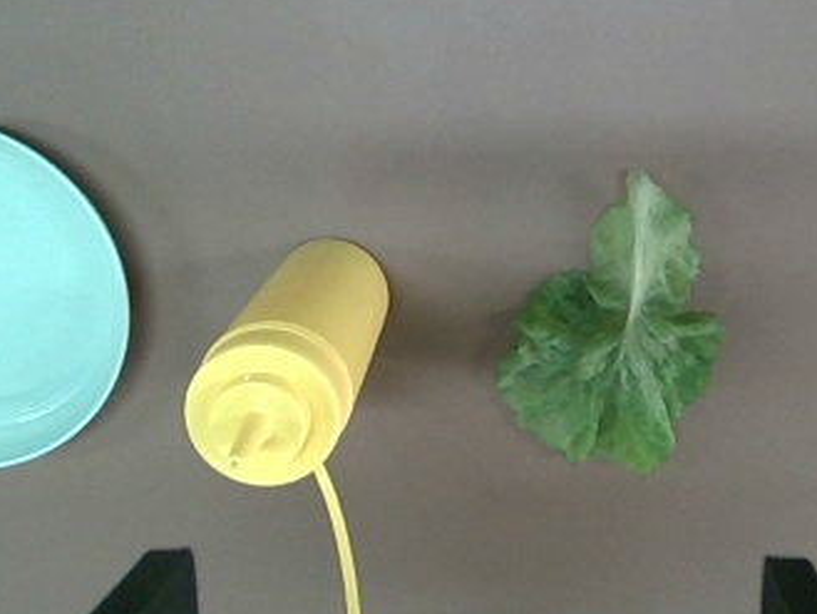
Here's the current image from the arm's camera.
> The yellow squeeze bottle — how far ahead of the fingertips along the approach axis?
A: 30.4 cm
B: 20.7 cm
B
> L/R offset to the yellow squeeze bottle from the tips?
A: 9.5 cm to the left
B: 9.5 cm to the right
A
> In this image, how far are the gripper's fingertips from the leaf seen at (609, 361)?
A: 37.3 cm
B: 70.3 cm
A
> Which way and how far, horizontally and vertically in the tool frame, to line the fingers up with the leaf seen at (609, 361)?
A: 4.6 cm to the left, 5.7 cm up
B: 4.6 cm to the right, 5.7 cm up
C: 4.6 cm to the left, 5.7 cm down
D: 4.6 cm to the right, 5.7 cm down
D
